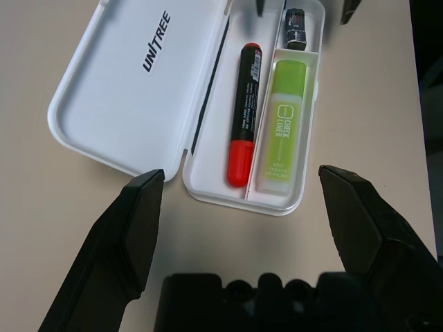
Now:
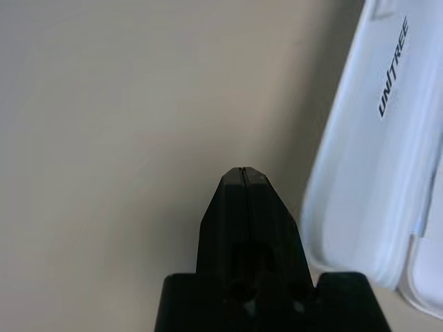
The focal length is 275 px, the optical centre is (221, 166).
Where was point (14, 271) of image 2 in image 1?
out of view
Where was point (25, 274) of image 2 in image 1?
out of view
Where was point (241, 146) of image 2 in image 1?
hidden
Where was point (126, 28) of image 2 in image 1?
out of view
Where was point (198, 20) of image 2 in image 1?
[47, 24]
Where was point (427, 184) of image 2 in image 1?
[198, 119]
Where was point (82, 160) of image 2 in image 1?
out of view
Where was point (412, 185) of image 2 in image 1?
[184, 119]
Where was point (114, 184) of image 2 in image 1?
out of view
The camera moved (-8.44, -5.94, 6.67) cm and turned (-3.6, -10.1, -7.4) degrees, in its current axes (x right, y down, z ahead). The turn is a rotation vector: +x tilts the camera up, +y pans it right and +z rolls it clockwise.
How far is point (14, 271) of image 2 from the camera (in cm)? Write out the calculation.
In image 1: out of view, so can't triangulate
Depth by eye ~ 18.0 cm
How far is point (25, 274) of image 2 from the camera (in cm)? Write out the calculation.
In image 1: out of view, so can't triangulate
Depth by eye ~ 17.7 cm
